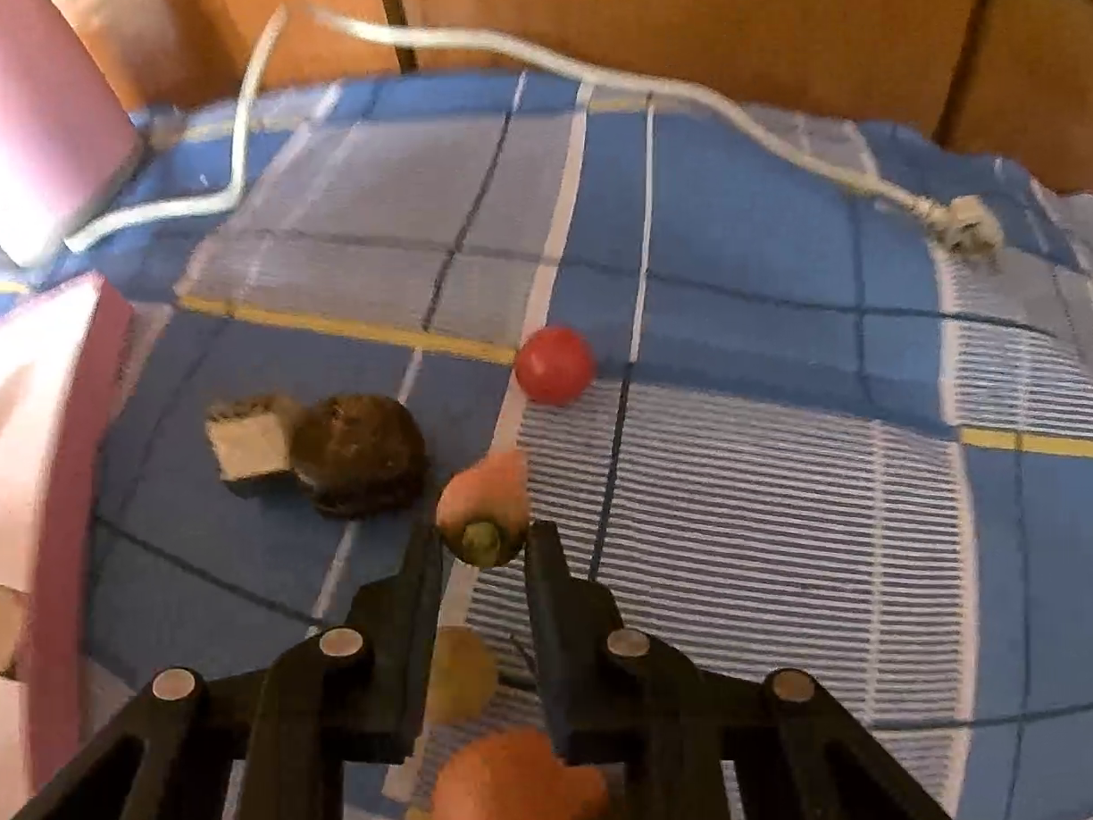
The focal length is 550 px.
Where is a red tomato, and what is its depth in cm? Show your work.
Pixel: (554, 363)
Edges: (522, 390), (586, 342)
Size in the image = √((586 − 522)² + (390 − 342)²) = 80 px
True size ≈ 2.6 cm
Distance from the camera = focal length × true size / size in the image = 550 × 2.6 / 80 = 17.9 cm
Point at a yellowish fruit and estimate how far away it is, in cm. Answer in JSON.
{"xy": [461, 672], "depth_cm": 12.4}
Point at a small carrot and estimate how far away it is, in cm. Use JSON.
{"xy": [486, 496], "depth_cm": 11.6}
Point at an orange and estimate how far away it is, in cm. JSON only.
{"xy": [508, 799], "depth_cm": 9.1}
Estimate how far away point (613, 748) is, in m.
0.06
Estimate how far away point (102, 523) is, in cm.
17.6
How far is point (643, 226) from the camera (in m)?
0.22
